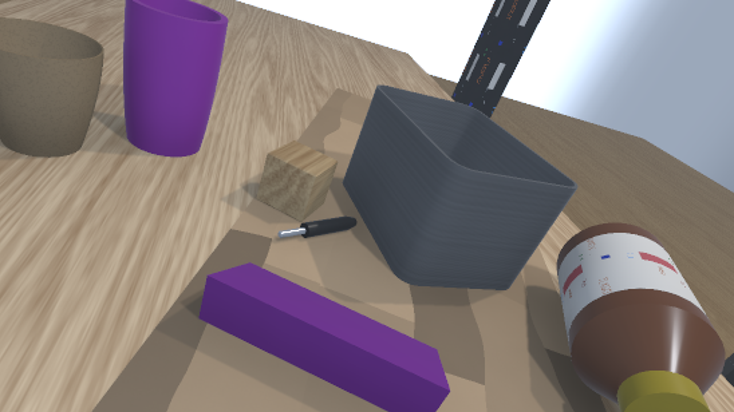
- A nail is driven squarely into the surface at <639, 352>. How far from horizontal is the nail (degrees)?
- 32°.
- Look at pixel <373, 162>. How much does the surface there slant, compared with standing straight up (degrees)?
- 0°.
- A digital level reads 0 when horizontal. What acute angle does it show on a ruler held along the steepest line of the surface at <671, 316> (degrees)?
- 36°.
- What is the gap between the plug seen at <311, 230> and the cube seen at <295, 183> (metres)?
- 0.008m.
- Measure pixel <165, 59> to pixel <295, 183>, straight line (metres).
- 0.103m.
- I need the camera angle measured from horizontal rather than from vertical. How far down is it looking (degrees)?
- 26°.
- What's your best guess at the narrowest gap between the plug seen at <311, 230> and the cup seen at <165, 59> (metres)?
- 0.100m.
